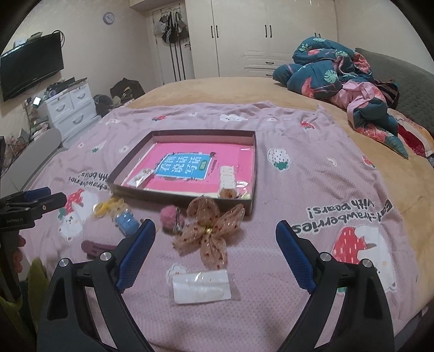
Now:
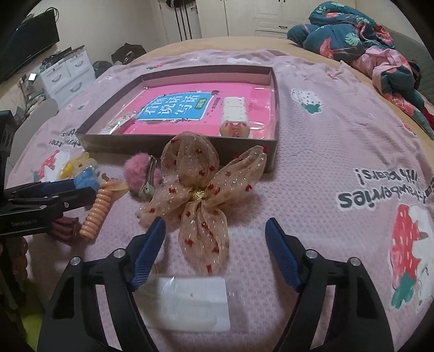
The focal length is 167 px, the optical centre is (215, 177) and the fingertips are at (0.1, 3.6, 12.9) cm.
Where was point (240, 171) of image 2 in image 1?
[231, 218]
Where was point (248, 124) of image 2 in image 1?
[236, 186]
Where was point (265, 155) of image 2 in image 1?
[244, 209]
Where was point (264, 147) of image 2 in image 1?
[244, 204]
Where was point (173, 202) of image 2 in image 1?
[196, 235]
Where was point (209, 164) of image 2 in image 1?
[214, 214]
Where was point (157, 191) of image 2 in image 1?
[184, 229]
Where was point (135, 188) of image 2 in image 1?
[170, 227]
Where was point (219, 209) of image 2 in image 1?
[221, 237]
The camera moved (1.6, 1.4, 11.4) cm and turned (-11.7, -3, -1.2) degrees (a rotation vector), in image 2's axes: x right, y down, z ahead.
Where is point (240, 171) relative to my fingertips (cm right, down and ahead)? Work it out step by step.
Match in image 1: (231, 218)
Lens distortion: small
Without the rotation = (231, 218) rotated by (11.7, 3, 1.2) degrees = (239, 184)
Shift in y = 184 − 171 = 13 px
Pixels from centre = 184 − 177 = 7 px
Depth = (focal length × move down − pixels from centre × move ahead) / shift = (167 × 1.4 − 7 × 11.4) / 13 = (233.8 − 79.8) / 13 = 154 / 13 = 11.8 cm
Right of the camera = (x − centre x) × depth / focal length = (240 − 215) × 11.8 / 167 = 1.8 cm
Down from the camera = (y − centre y) × depth / focal length = (171 − 177) × 11.8 / 167 = -0.4 cm
Offset = (right, down, depth) − fingertips = (1.8, -0.4, 11.8) − (0.1, 3.6, 12.9) = (1.7, -4.0, -1.1) cm
If I closed now, would that point be between the fingertips? no
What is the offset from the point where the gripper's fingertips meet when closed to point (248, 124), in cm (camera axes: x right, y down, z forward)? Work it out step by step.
Match in image 1: (236, 186)
Lens distortion: too large to triangulate
Estimated depth ≈ 14.4 cm
Right of the camera ≈ 3.0 cm
Down from the camera ≈ -4.9 cm
Offset = (right, down, depth) − fingertips = (3.0, -4.9, 14.4) − (0.1, 3.6, 12.9) = (2.9, -8.5, 1.5) cm
If I closed now, would that point be between the fingertips? no
